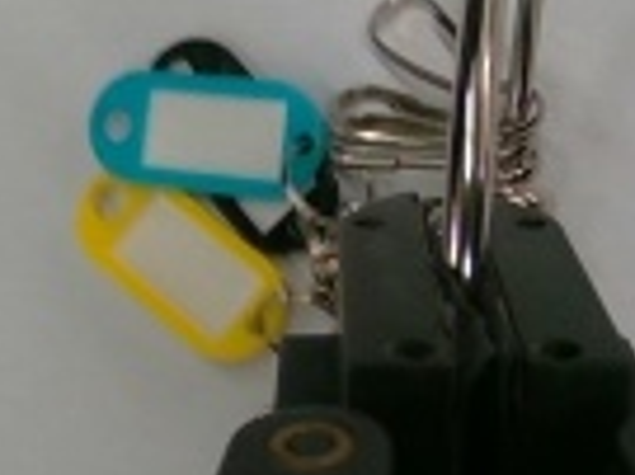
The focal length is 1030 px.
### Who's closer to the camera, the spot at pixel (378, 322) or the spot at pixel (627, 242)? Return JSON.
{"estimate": "spot at pixel (378, 322)"}

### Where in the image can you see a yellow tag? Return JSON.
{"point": [176, 270]}

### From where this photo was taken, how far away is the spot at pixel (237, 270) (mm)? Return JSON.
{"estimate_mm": 194}

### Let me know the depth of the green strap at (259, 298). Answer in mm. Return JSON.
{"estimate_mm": null}

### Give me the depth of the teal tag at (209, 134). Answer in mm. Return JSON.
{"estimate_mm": 192}

